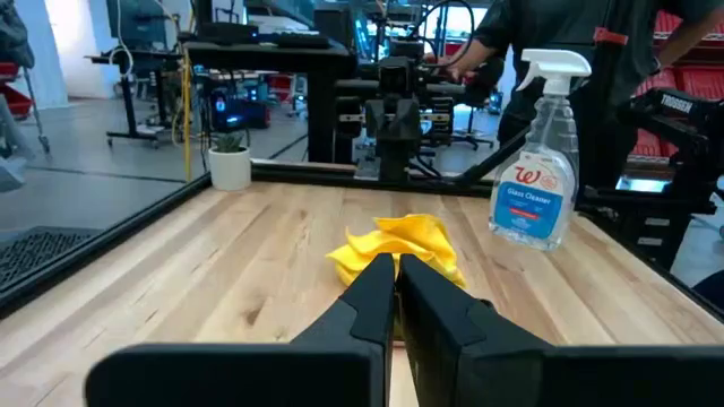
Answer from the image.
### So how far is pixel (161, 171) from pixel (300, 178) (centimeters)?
281.8 centimeters

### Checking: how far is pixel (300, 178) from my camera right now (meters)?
0.765 meters

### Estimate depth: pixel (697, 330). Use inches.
15.0 inches

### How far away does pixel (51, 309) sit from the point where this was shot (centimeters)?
35.2 centimeters

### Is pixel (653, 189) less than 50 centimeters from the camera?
no

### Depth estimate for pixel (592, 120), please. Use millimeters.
705 millimeters

